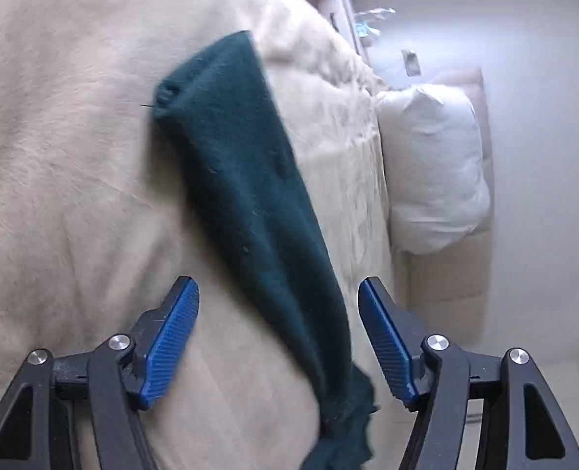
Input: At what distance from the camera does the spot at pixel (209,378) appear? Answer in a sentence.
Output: Its depth is about 133 millimetres.
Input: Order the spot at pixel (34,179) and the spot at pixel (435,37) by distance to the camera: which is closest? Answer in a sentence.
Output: The nearer one is the spot at pixel (34,179).
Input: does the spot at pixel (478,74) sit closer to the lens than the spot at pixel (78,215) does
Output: no
